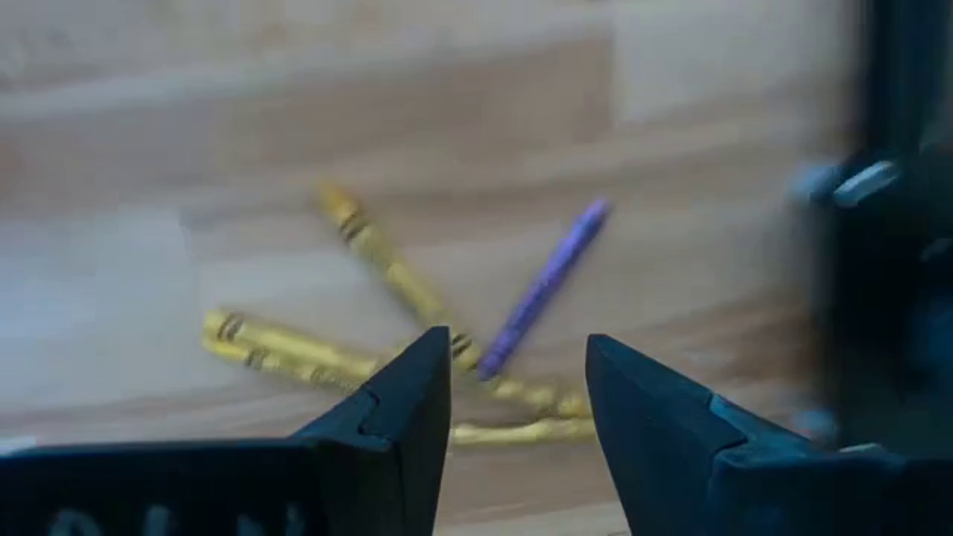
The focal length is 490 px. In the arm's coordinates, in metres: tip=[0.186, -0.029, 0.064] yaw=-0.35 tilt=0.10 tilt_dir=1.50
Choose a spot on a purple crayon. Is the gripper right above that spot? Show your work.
Purple crayon: at (542, 288)
Where the gripper would land: (518, 261)
Error right in the picture ~ 0.009 m
Error up in the picture ~ -0.011 m
Picture right, in the arm's axes = (cos(yaw), sin(yaw)) = (cos(-0.35), sin(-0.35)) = (0.939, -0.343)
Picture up, in the arm's axes = (-sin(yaw), cos(yaw)) = (0.343, 0.939)
Move = error right * picture right + error up * picture up = 0.009 * (0.939, -0.343) + (-0.011) * (0.343, 0.939) = (0.005, -0.013) m
Target = tip + move = (0.186, -0.029) + (0.005, -0.013) = (0.191, -0.042) m
Distance to move = sqrt(0.005**2 + (-0.013)**2) = 0.014 m
Lined up (within 0.02 m)? 0.014 < 0.02, so yes
